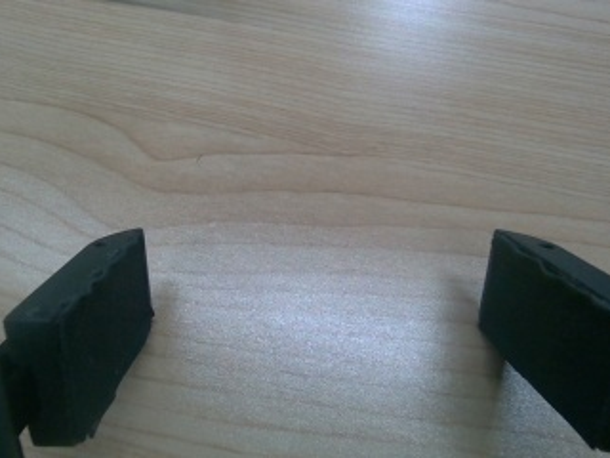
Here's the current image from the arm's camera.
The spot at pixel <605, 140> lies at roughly 136 millimetres from the camera.
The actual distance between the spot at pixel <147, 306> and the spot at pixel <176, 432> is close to 30 millimetres.
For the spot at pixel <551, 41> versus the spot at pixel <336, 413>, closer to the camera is the spot at pixel <336, 413>.
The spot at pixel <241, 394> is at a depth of 98 millimetres.
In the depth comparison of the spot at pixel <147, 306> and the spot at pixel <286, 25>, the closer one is the spot at pixel <147, 306>.
